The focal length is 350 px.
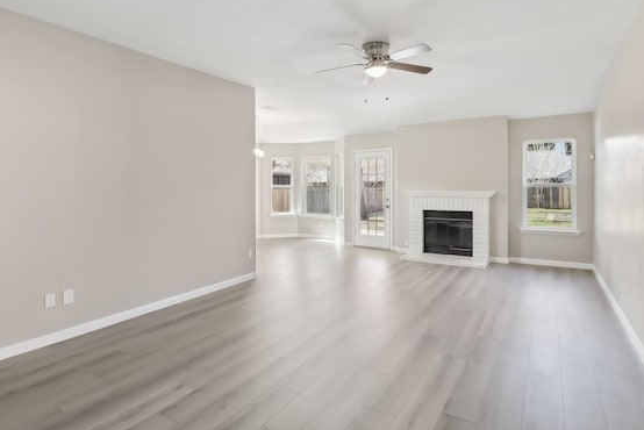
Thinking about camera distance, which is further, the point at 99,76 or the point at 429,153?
the point at 429,153

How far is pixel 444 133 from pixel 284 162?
4432mm

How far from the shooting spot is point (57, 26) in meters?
3.18

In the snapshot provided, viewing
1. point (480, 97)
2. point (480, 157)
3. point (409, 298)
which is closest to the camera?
point (409, 298)

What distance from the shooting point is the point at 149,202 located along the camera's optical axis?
13.0 ft

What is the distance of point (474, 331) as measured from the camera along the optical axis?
131 inches

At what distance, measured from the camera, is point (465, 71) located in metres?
4.28

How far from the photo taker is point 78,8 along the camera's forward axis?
2907mm

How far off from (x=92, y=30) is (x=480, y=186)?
609 cm

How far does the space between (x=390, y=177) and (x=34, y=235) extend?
6.28m

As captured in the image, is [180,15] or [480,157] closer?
[180,15]

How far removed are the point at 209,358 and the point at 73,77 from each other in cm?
281

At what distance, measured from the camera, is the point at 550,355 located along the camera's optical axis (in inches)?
112

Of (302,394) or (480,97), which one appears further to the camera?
(480,97)

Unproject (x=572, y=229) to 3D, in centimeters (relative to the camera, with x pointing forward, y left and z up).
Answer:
(597, -434, -25)

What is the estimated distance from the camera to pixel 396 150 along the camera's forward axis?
7589 mm

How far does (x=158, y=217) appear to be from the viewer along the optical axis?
4071 millimetres

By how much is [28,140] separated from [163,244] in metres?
1.58

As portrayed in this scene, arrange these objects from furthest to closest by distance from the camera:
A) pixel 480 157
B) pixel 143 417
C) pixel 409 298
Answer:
pixel 480 157 → pixel 409 298 → pixel 143 417

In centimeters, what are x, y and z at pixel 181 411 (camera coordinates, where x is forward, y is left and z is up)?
(220, 84, -118)

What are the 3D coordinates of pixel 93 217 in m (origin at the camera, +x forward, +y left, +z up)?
(3.50, 2.19, -0.02)

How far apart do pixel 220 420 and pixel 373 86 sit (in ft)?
14.5

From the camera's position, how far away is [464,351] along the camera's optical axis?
2.93 meters
